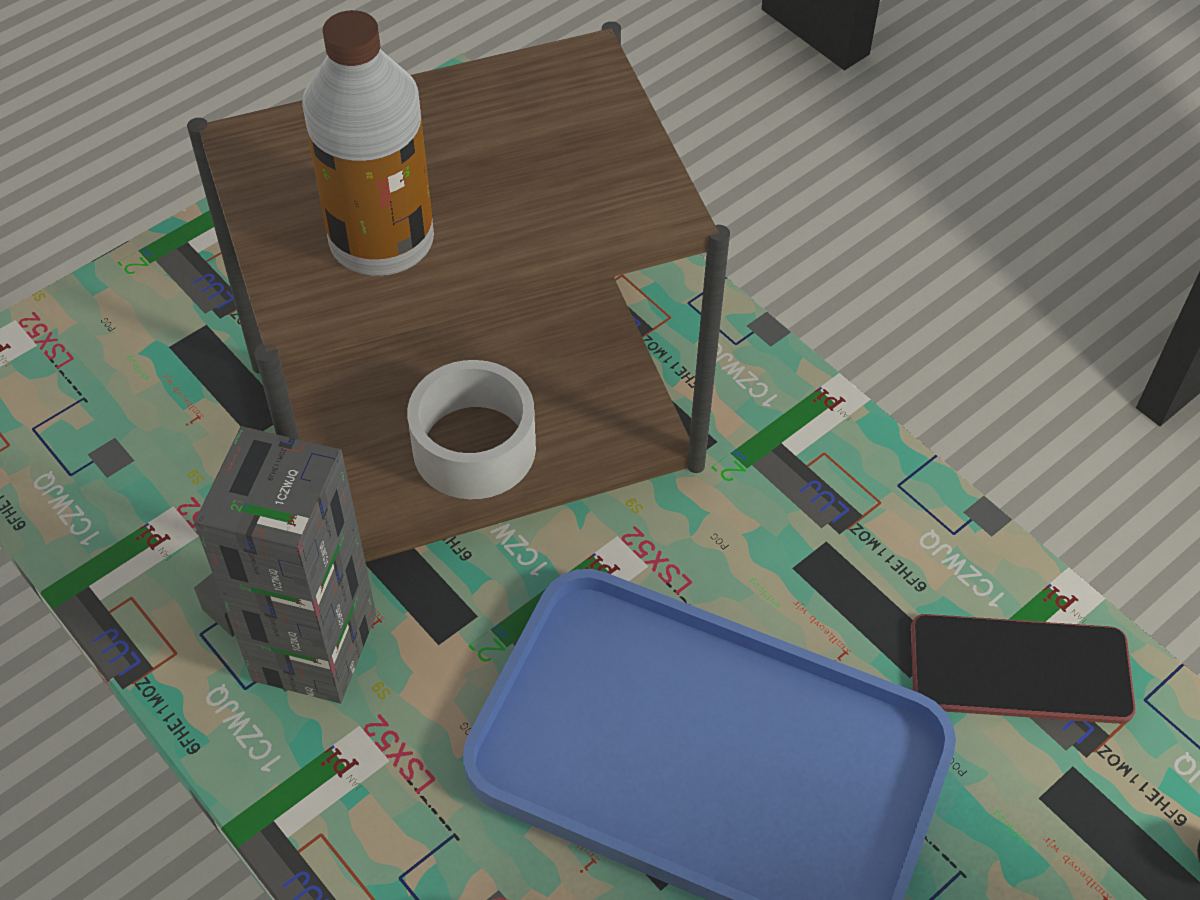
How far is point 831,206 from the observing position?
2391mm

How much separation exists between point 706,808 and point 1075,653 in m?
0.285

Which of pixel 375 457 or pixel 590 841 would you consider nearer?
pixel 590 841

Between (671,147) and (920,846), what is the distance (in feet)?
1.574

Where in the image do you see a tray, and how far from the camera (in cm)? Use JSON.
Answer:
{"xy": [707, 749], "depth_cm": 111.5}

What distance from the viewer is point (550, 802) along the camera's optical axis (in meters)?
1.092

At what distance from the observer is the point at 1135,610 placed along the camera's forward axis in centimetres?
201.5

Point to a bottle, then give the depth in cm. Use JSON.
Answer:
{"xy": [368, 151], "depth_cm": 92.6}

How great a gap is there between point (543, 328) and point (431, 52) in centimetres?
138.5

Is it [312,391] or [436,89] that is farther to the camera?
[312,391]

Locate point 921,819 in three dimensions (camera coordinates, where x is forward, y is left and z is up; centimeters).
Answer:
(107.0, -20.8, -24.0)

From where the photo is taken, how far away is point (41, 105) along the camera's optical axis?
2.495 metres

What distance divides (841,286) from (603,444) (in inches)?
44.78

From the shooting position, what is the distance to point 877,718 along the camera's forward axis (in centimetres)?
112.9

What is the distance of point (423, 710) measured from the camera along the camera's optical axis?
3.716 feet

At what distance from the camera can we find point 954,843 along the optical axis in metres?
1.082

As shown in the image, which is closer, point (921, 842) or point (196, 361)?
point (921, 842)

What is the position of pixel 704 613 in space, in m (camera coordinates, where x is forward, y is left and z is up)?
(1.155, -0.073, -0.114)

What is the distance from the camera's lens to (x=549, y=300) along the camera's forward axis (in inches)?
52.00
